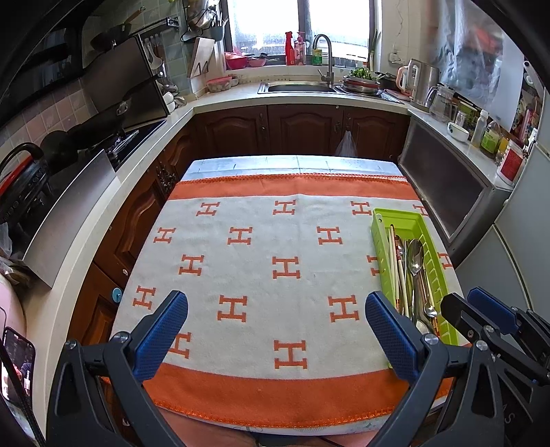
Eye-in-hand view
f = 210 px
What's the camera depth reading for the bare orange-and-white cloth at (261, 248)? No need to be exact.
0.39 meters.
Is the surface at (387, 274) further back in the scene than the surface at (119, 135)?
No.
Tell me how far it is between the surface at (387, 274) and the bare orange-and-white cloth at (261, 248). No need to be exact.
0.23 meters.
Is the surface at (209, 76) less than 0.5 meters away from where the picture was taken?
No.
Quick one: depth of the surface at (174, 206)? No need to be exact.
0.49 meters.
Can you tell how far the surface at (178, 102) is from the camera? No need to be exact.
0.86 meters.
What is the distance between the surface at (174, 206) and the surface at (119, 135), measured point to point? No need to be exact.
0.49 meters.
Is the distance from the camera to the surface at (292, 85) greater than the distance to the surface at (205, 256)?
Yes.
